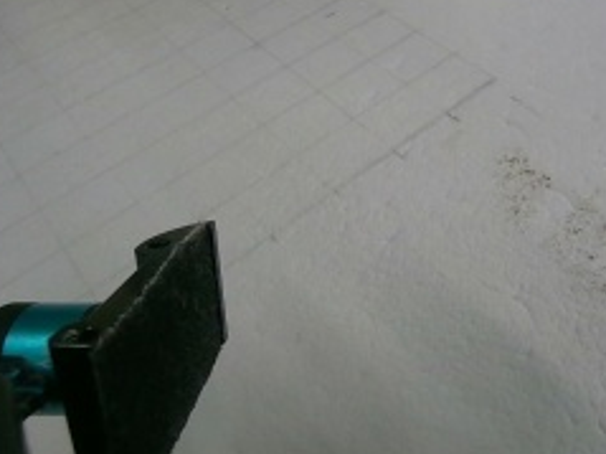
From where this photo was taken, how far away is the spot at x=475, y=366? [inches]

I'd say 5.0 in.

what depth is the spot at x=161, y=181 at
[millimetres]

Approximately 182 mm.

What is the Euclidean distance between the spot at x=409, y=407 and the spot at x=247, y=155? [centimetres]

Approximately 9.6 cm.

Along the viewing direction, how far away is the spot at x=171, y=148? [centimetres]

It's 19.0 cm away.

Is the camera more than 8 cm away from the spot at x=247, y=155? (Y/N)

Y

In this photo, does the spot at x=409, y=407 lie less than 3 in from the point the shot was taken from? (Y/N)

N

